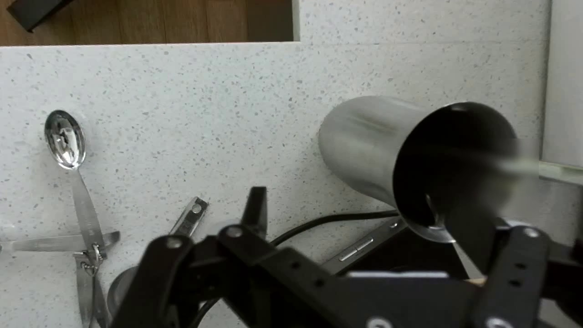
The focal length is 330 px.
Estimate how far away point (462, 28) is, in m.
0.34
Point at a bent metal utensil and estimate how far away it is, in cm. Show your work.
Location: (63, 132)
Edges: (54, 110), (105, 245)
Span in the image = √((105 - 54)² + (245 - 110)²) = 144 px
Actual span ≈ 12.1 cm
Depth = focal length × actual span / span in the image = 330 × 12.1 / 144 = 27.7 cm
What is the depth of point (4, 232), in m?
0.29
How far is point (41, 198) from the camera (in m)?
0.29
